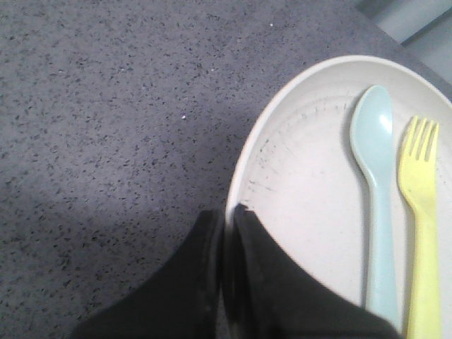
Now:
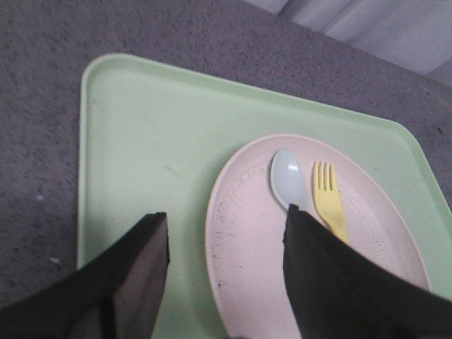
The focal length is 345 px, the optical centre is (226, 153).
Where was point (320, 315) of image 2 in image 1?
on the gripper
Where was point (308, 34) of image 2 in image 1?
out of view
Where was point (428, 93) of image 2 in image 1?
out of view
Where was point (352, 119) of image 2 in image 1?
out of view
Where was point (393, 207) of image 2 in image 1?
out of view
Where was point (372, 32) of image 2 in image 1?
out of view
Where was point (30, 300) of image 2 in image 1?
on the gripper
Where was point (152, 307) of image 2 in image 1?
on the gripper
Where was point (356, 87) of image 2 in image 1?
out of view
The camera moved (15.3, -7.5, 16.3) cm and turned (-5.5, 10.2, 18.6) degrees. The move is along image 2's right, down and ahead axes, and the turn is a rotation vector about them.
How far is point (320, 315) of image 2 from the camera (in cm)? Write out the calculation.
Match in image 1: it moves with the camera, so can't triangulate
Depth ≈ 8.7 cm
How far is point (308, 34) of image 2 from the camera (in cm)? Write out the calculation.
Match in image 1: out of view, so can't triangulate
Depth ≈ 44.0 cm
